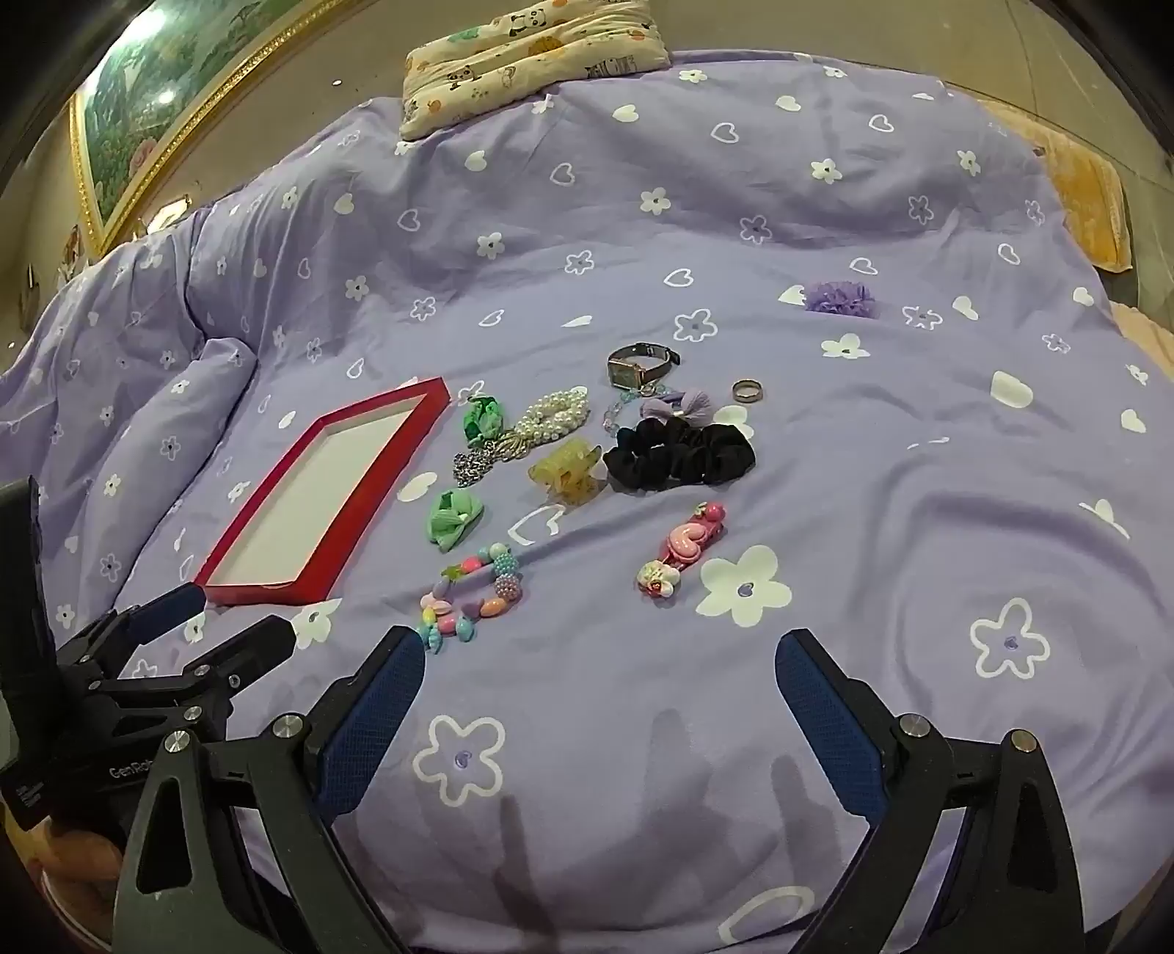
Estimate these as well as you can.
If the pink hair clip located at 658,577 had to go to where the watch located at 629,376 is, what would the move be in the camera's left/right, up/down and forward/back directions?
Options: 1 mm to the left / 140 mm up / 161 mm forward | 1 mm to the left / 140 mm down / 161 mm forward
-> 1 mm to the left / 140 mm up / 161 mm forward
In the wrist camera's frame, what's the left/right, up/down and forward/back translation from the black scrunchie located at 662,452 to the pink hair clip located at 658,577?
Options: 10 mm to the left / 64 mm down / 60 mm back | 10 mm to the left / 64 mm up / 60 mm back
-> 10 mm to the left / 64 mm down / 60 mm back
